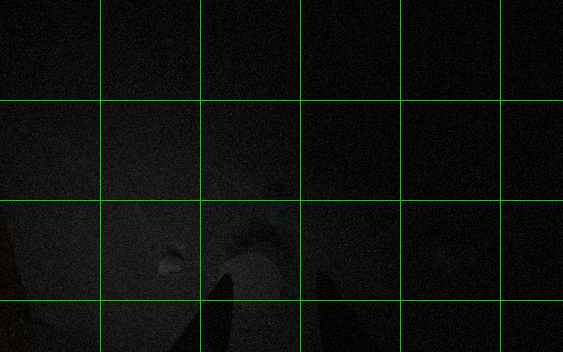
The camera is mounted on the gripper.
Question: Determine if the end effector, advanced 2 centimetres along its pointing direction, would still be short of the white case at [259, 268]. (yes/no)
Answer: yes

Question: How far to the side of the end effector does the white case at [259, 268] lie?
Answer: 1.4 centimetres to the left

